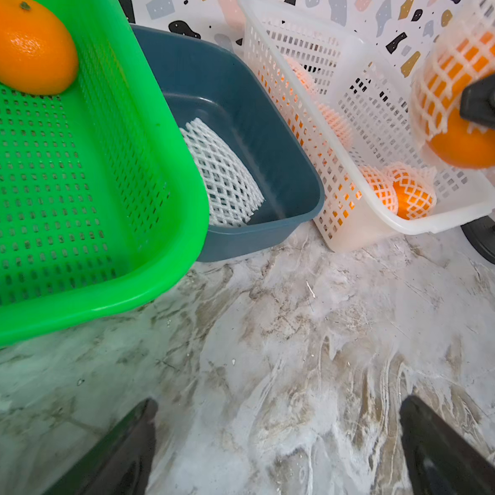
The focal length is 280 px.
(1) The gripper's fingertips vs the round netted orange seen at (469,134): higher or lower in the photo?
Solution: lower
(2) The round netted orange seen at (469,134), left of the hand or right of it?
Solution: right
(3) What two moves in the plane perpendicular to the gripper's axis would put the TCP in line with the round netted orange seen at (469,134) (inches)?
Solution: 4.5 right, then 2.8 up
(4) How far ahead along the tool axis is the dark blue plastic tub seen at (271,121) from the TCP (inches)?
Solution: 11.0
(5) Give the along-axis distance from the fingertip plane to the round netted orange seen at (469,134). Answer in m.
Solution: 0.118
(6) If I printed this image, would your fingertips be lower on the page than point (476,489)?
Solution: no
